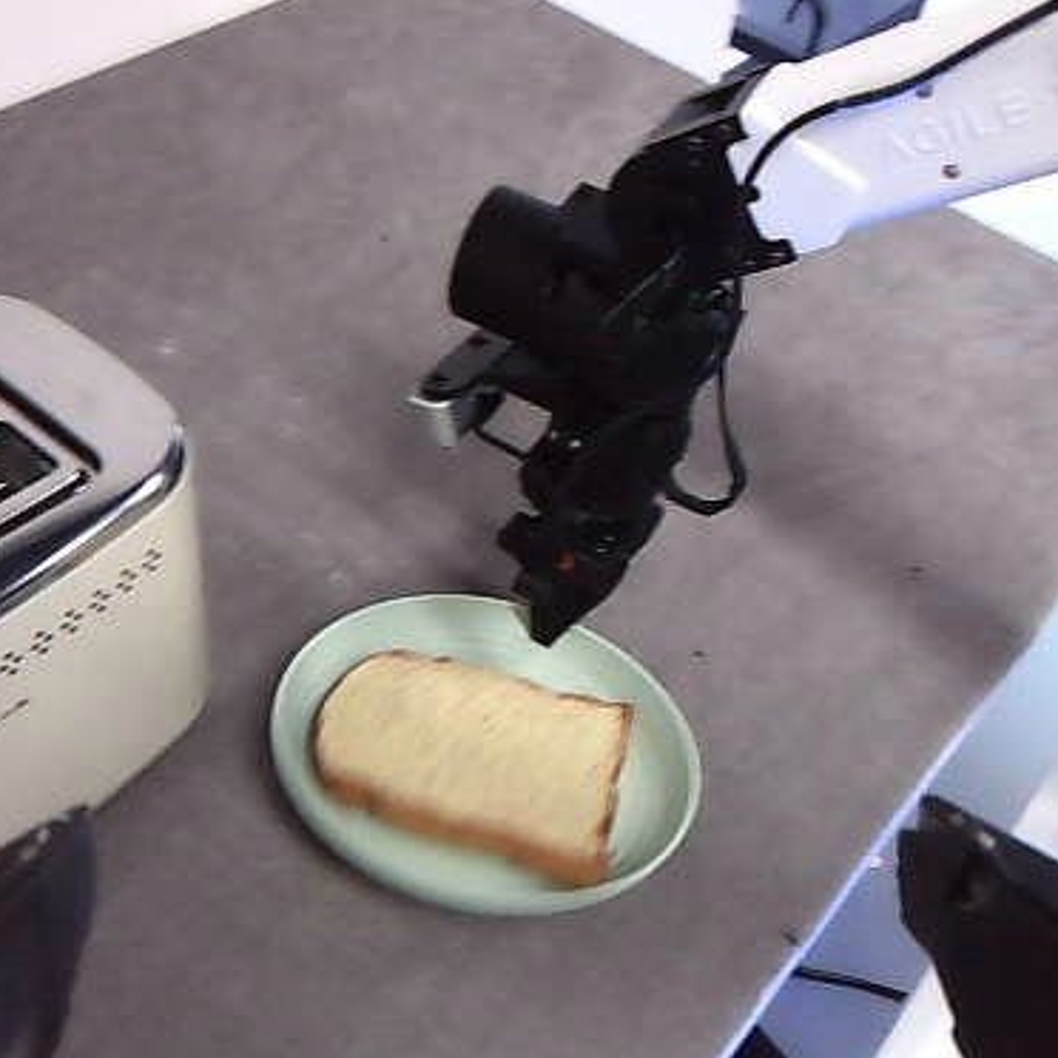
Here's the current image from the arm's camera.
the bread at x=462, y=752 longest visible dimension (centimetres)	14.4
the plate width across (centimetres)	20.4
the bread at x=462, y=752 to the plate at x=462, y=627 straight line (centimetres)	8.9
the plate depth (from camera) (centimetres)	66.8
